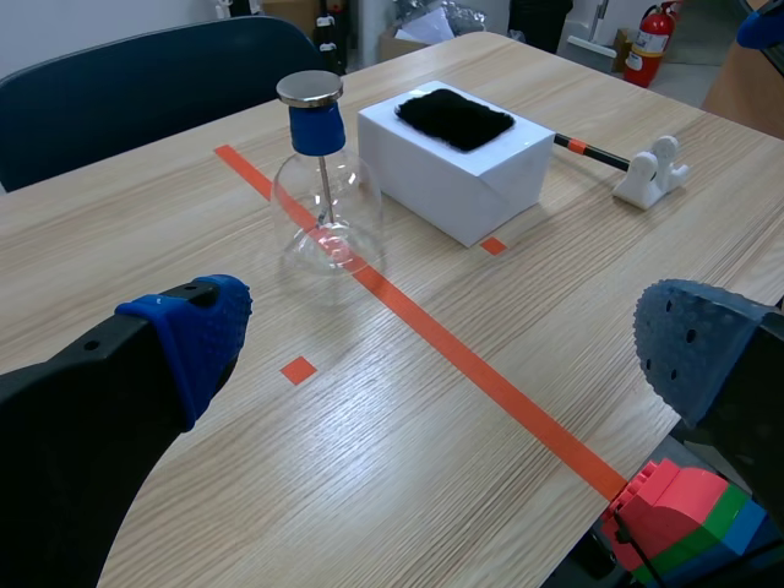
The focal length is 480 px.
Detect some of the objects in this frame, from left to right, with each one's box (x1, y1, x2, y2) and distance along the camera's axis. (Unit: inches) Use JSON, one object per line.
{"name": "dark blue chair", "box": [0, 16, 325, 191], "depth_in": 21.7}
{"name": "glass jar", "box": [272, 71, 383, 274], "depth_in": 14.6}
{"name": "white box", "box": [359, 81, 555, 246], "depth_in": 16.3}
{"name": "cardboard box", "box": [379, 26, 429, 61], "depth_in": 90.1}
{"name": "black stick", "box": [555, 134, 630, 172], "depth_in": 20.7}
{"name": "white plastic holder", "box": [612, 136, 690, 211], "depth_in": 18.3}
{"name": "cardboard box", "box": [612, 28, 637, 72], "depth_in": 91.3}
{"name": "red fire extinguisher", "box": [624, 1, 680, 88], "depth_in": 84.5}

